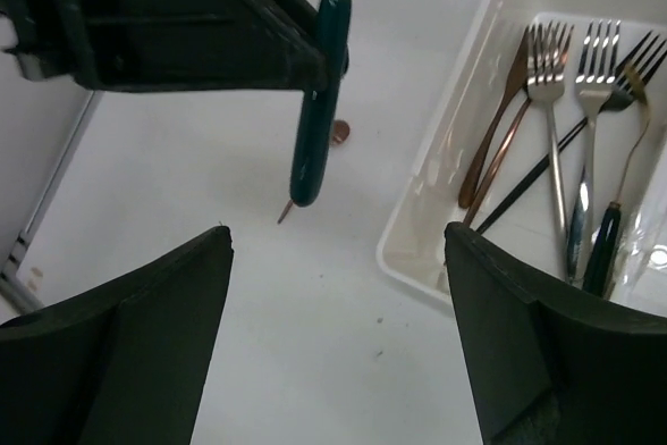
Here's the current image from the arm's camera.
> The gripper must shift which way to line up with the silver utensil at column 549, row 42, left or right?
right
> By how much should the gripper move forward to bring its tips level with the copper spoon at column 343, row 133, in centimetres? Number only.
23.8
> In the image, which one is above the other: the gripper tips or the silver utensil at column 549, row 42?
the silver utensil at column 549, row 42
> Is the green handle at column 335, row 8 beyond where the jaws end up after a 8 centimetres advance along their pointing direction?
nope
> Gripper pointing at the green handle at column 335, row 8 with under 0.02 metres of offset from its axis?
nope
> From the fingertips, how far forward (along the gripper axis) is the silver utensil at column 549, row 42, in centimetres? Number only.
23.8
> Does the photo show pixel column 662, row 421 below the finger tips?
yep
